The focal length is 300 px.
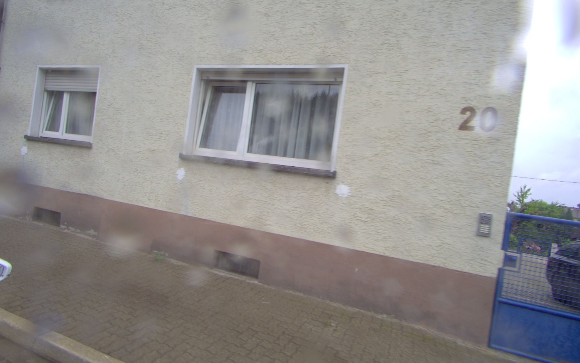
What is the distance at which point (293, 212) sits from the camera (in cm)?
412

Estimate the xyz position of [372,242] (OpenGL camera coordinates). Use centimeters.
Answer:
(102, -64, -376)

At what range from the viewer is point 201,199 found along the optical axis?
4635 mm

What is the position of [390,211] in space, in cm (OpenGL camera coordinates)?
(124, -26, -371)

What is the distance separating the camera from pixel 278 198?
13.8 ft

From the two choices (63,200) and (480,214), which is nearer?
(480,214)

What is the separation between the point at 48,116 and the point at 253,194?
17.2ft

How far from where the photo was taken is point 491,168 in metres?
3.37

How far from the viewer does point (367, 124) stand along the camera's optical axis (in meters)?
3.84

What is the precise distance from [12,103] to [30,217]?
242cm

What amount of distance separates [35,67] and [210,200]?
197 inches

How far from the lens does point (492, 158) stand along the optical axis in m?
3.37

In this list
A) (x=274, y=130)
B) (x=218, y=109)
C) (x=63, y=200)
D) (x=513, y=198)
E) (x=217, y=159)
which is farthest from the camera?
(x=63, y=200)

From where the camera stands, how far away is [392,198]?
371cm

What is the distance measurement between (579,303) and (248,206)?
326 inches

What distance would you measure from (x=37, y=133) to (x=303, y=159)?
576 cm

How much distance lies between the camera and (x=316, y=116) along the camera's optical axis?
4.66 m

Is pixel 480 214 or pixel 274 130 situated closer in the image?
pixel 480 214

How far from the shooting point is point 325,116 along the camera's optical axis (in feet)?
15.1

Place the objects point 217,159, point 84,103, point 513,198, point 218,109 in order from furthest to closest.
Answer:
1. point 84,103
2. point 218,109
3. point 217,159
4. point 513,198

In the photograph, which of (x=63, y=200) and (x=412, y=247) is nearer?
(x=412, y=247)

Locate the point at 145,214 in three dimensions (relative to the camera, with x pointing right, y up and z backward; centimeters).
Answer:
(-244, -39, -498)

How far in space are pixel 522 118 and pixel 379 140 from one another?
1475mm
